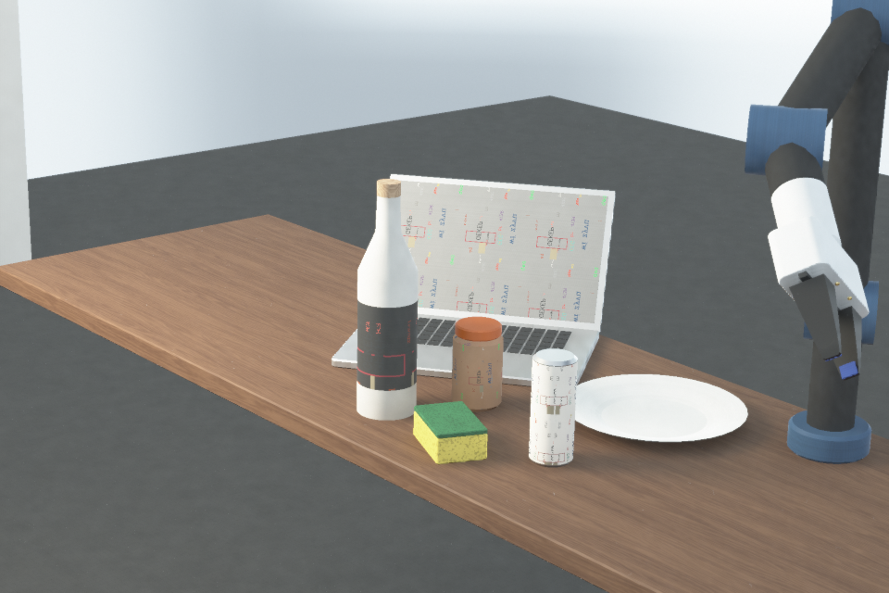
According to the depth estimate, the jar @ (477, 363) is 2.27 metres from the camera.
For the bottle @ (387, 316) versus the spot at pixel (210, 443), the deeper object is the spot at pixel (210, 443).
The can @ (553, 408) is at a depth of 2.10 metres.
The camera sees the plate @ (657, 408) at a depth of 2.31 metres.
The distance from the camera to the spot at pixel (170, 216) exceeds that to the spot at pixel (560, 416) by 4.36 metres.
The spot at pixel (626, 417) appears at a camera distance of 2.28 metres.
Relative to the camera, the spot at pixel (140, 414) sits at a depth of 4.63 metres.
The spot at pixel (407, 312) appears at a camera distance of 2.23 metres.
